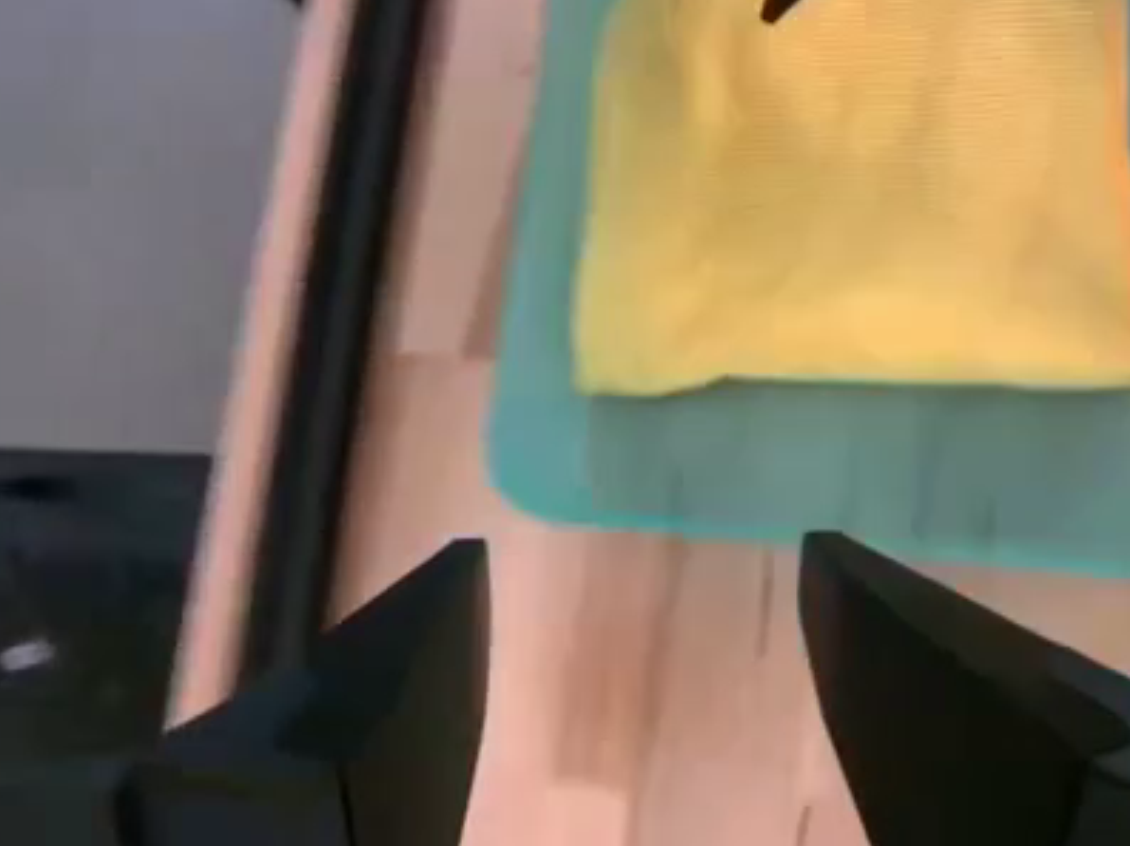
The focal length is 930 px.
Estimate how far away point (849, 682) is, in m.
0.09
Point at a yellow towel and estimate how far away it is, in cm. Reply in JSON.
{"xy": [866, 220], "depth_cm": 26.1}
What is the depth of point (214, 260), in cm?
123.7
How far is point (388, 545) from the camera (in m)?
0.28
